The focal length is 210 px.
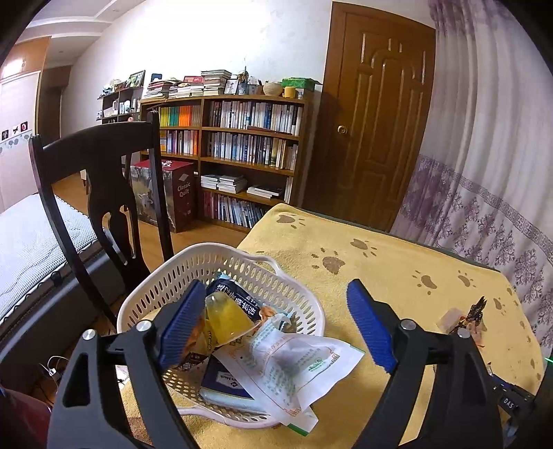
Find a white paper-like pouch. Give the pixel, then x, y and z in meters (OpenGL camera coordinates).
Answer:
(290, 362), at (0.012, -0.101, -0.134)

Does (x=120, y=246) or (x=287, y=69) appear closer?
(x=120, y=246)

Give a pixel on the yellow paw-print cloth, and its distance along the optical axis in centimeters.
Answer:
(397, 262), 39.0 centimeters

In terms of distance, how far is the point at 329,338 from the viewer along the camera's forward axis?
152 millimetres

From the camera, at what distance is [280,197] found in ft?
5.405

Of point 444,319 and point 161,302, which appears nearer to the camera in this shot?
point 161,302

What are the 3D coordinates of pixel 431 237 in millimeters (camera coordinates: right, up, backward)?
(1012, -75, -1098)

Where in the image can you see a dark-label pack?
(238,300)

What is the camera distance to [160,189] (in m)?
0.593

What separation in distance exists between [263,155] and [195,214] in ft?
2.675

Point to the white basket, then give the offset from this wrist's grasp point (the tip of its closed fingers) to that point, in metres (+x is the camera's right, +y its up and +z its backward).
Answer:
(242, 266), offset (-0.036, -0.010, -0.104)

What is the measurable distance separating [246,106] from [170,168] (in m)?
0.740

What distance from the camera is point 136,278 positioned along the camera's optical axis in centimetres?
54.9

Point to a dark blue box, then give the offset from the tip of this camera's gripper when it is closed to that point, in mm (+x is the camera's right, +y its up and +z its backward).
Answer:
[221, 380], offset (-41, -85, 0)

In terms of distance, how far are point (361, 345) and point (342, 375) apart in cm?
13.4

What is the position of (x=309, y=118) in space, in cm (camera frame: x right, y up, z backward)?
(24.9, 77.0, -137.1)

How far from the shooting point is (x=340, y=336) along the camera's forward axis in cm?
23.8

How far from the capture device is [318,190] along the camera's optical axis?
66.94 inches

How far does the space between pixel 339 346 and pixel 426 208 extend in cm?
136.2

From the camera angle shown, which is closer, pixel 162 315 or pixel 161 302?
pixel 162 315

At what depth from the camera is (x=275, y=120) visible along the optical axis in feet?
4.537

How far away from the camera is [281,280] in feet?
0.741
